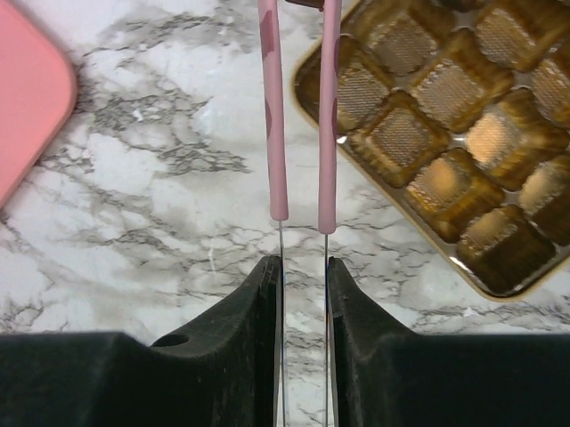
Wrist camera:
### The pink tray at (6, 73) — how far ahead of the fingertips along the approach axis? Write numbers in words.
Eighteen centimetres

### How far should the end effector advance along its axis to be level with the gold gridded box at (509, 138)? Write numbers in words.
Eleven centimetres

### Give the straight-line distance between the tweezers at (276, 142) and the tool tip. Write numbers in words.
Five centimetres

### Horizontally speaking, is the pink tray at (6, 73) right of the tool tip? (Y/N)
N

